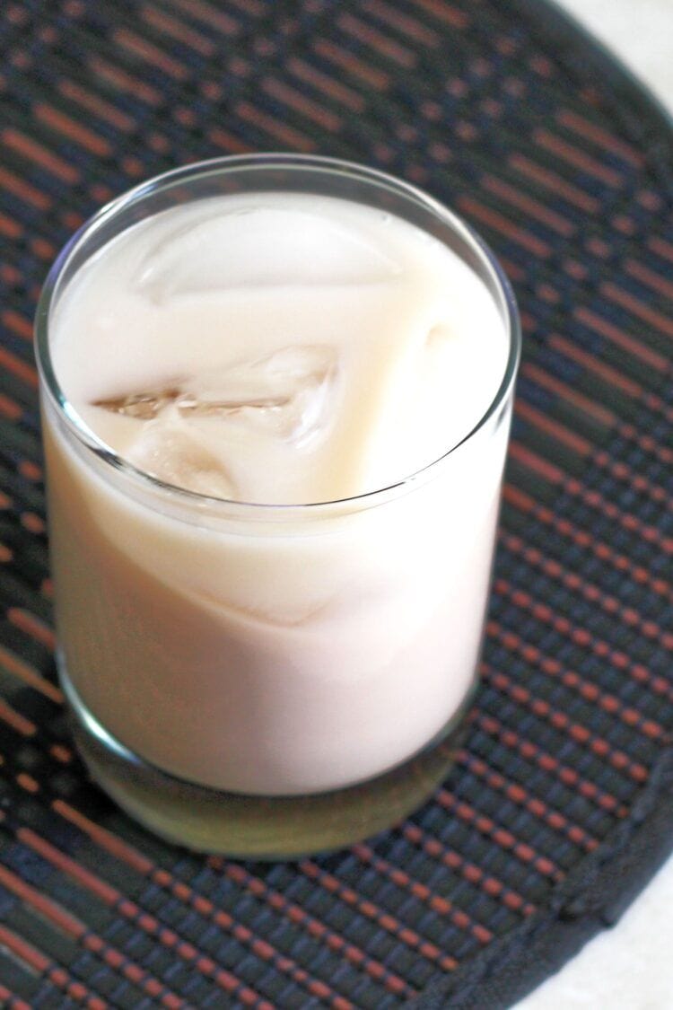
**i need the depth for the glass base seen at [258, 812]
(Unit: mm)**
About 483 millimetres.

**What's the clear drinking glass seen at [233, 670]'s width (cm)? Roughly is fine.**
I'd estimate 7 centimetres.

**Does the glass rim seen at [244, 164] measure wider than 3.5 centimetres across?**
Yes

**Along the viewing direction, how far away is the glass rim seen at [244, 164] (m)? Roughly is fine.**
Close to 0.48 metres.

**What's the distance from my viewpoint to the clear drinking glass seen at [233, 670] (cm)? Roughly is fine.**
Roughly 45 centimetres from the viewpoint.

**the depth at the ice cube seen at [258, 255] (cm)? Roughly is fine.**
47 centimetres, roughly.

